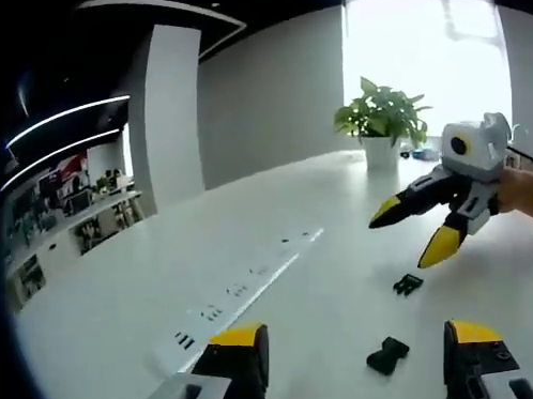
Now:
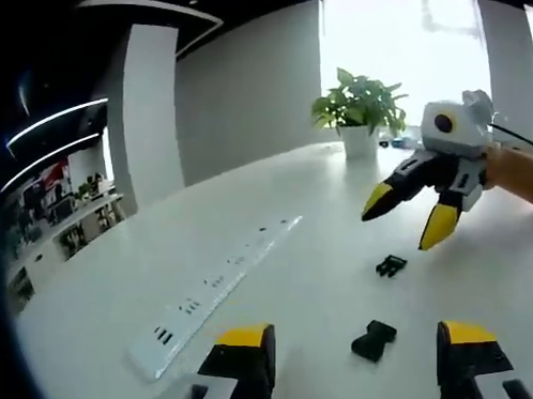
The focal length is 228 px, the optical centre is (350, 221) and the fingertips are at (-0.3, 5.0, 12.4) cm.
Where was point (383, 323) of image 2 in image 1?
[397, 340]
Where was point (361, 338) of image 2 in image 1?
[376, 353]
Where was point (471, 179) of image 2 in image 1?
[480, 203]
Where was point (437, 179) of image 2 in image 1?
[450, 198]
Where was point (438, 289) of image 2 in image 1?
[450, 307]
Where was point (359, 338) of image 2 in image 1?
[374, 353]
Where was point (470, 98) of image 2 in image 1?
[488, 121]
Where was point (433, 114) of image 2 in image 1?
[450, 136]
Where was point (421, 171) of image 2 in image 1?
[434, 189]
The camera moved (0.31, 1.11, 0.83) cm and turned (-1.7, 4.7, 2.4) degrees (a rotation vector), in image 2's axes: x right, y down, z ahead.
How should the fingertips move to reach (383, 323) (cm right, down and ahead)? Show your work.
Match in image 1: (397, 340)
Lens distortion: too large to triangulate
Depth by eye ~ 14.6 cm
Right of the camera ~ 2.3 cm
Down from the camera ~ 7.1 cm
Offset = (right, down, depth) - fingertips = (2.3, 7.1, 14.6) - (-0.3, 5.0, 12.4) = (2.6, 2.1, 2.2) cm
Between the fingers? no
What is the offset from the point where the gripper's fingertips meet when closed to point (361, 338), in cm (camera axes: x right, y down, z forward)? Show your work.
Match in image 1: (376, 353)
Lens distortion: too large to triangulate
Depth by eye ~ 13.3 cm
Right of the camera ~ 0.7 cm
Down from the camera ~ 7.6 cm
Offset = (right, down, depth) - fingertips = (0.7, 7.6, 13.3) - (-0.3, 5.0, 12.4) = (1.0, 2.6, 0.9) cm
Between the fingers? no
